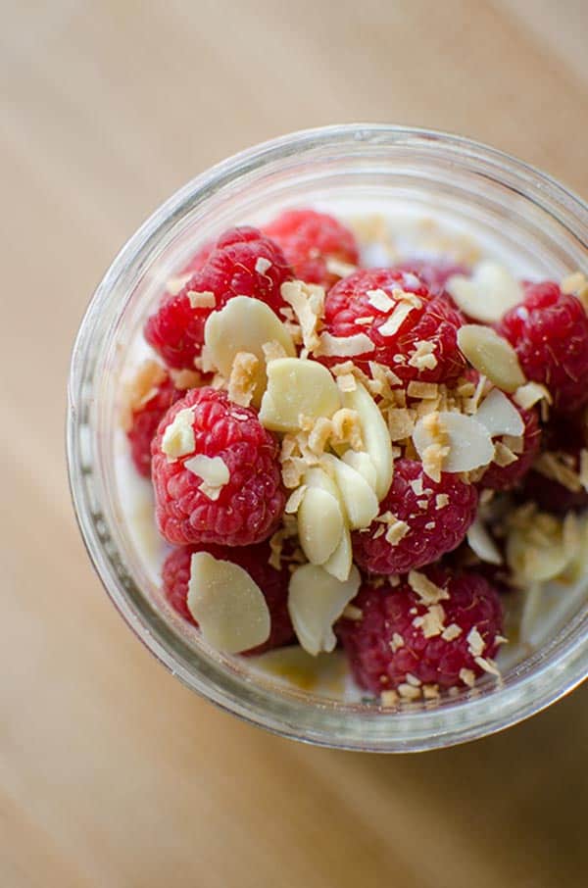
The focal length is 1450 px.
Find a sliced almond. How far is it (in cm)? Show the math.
Pixel: (373, 436)
Edge pixels: (358, 383), (387, 492)
Apparent span = √((387 − 358)² + (492 − 383)²) = 113 px
True span ≈ 1.5 cm
Depth = focal length × true span ÷ apparent span = 1450 × 1.5 ÷ 113 = 19.2 cm
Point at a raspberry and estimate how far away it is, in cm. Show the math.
Pixel: (410, 644)
Edge pixels: (347, 654), (500, 609)
Apparent span = √((500 − 347)² + (654 − 609)²) = 159 px
True span ≈ 2.2 cm
Depth = focal length × true span ÷ apparent span = 1450 × 2.2 ÷ 159 = 20.1 cm
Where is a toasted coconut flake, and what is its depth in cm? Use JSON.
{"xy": [306, 309], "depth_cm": 19.2}
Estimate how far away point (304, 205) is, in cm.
22.6
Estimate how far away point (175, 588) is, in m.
0.199
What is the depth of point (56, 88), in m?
0.227
